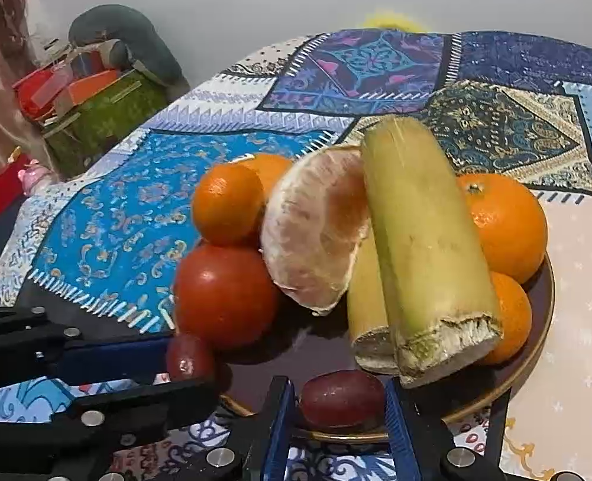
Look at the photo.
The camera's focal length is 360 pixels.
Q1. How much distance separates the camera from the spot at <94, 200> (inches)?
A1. 13 inches.

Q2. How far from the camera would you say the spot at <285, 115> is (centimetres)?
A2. 40 centimetres.

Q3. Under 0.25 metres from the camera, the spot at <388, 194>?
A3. Yes.

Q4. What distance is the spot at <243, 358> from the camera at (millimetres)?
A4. 157 millimetres.

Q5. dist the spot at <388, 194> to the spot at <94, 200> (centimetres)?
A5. 30 centimetres.

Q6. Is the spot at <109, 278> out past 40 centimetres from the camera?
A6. No.

